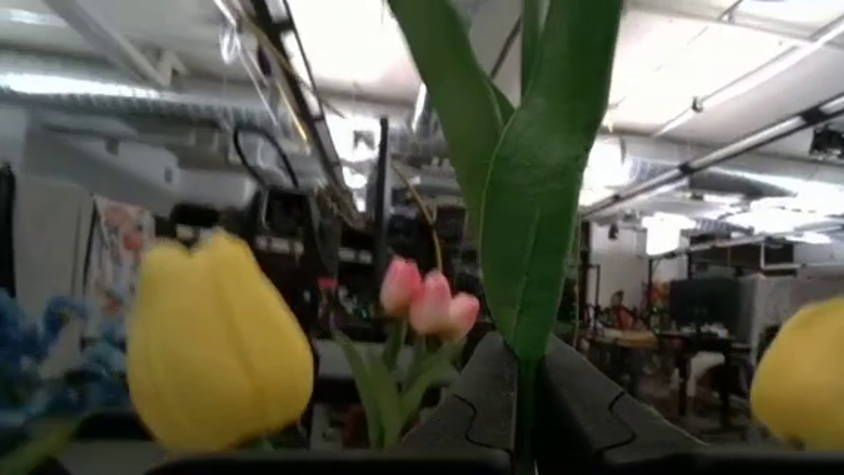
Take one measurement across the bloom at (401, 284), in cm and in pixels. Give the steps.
Real size ≈ 4.6 cm
Opposite edges: (391, 316), (409, 261)
Size in pixels = √((409 − 391)² + (316 − 261)²) = 58 px
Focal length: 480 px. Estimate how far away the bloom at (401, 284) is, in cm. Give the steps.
Distance = focal length × real size / size in pixels = 480 × 4.6 / 58 = 38.1 cm
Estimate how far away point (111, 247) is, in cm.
375.8
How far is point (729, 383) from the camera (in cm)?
441.9
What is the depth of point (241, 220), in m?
0.417
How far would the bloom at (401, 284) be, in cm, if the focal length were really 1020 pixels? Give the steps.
Distance = focal length × real size / size in pixels = 1020 × 4.6 / 58 = 80.9 cm
